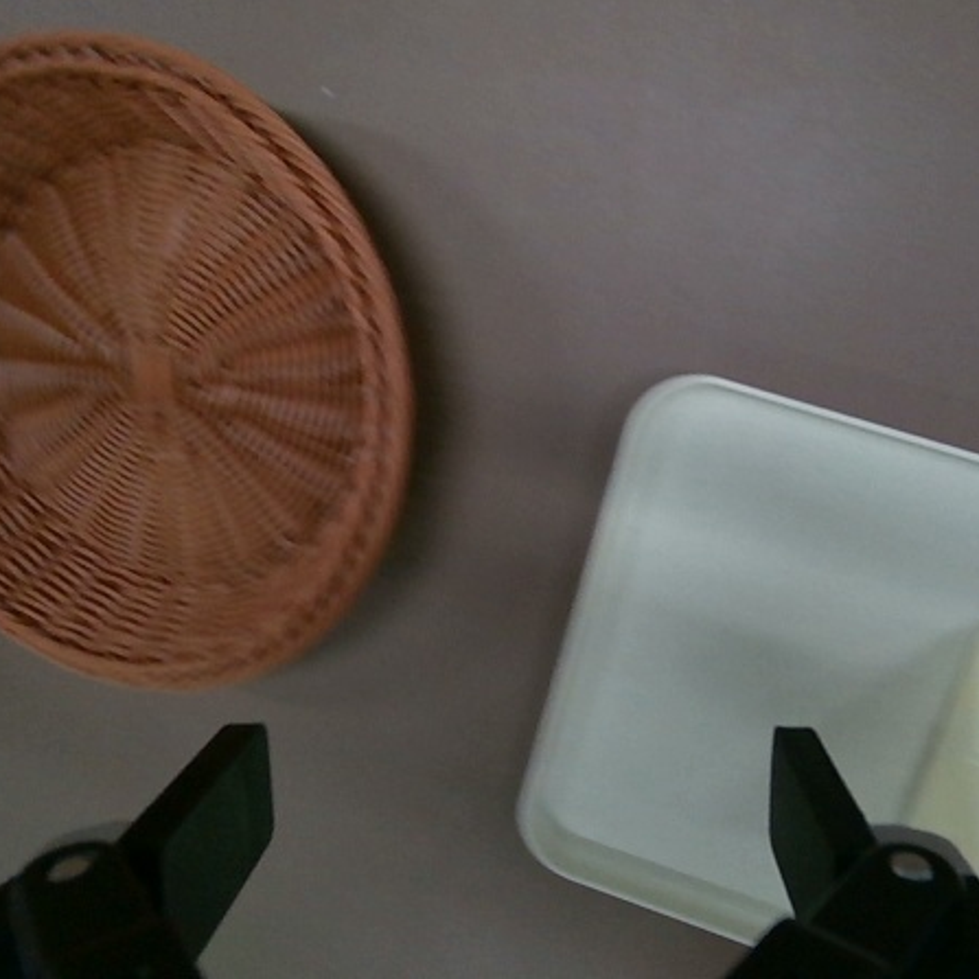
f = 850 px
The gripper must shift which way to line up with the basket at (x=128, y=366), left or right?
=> left
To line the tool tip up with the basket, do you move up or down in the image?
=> up
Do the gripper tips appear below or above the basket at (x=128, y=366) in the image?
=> below
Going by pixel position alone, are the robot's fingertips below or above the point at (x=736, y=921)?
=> above
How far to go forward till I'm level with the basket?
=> approximately 27.1 centimetres
